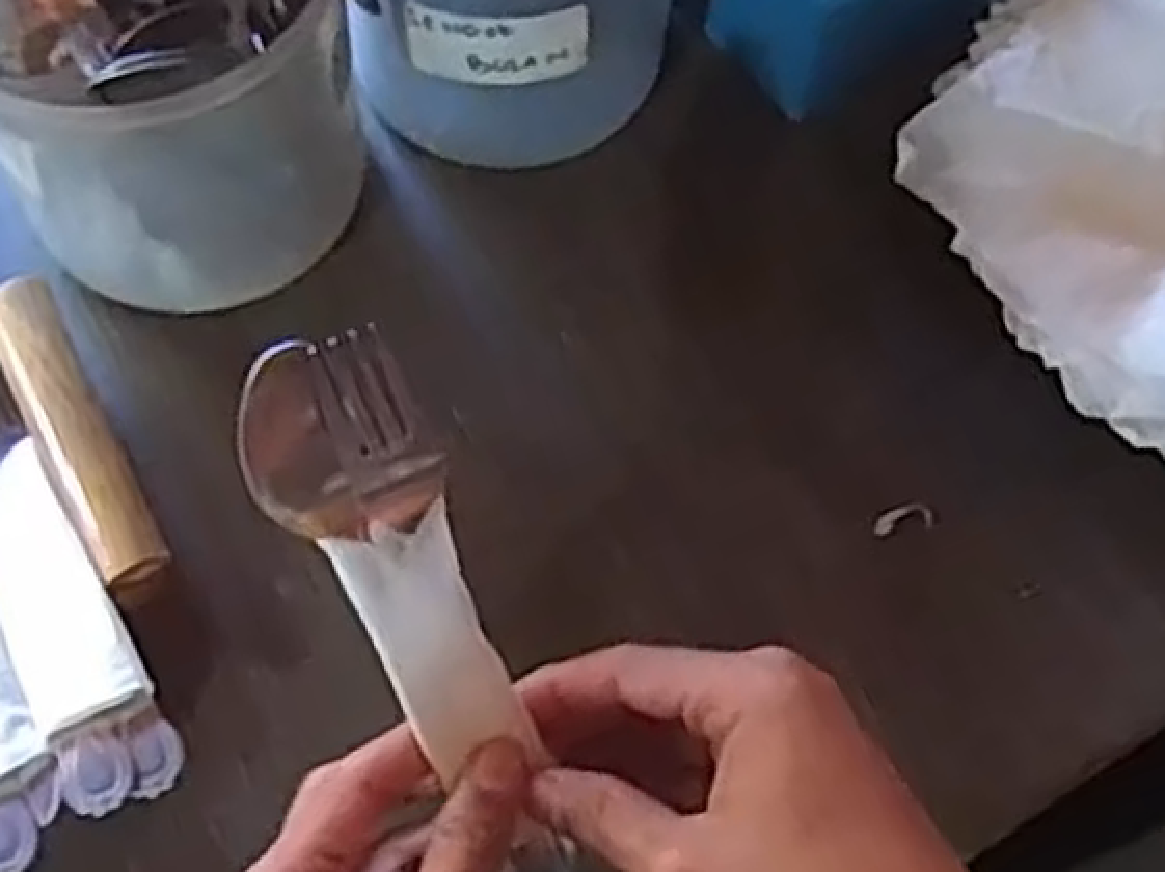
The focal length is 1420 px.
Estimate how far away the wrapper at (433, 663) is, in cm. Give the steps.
Edge pixels: (435, 499), (542, 765)
Physical size ≈ 8.0 cm
Apparent size = √((542 - 435)² + (765 - 499)²) = 287 px
Depth = focal length · physical size / apparent size = 1420 · 8.0 / 287 = 39.6 cm
